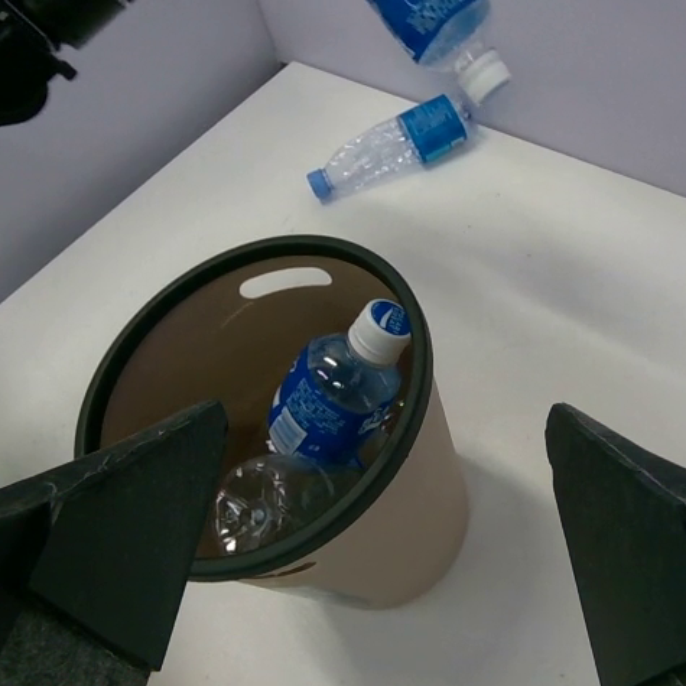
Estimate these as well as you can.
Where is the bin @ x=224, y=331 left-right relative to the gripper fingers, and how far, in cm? It comes to 11.5 centimeters left.
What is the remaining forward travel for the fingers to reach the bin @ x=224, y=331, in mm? Around 164 millimeters to go.
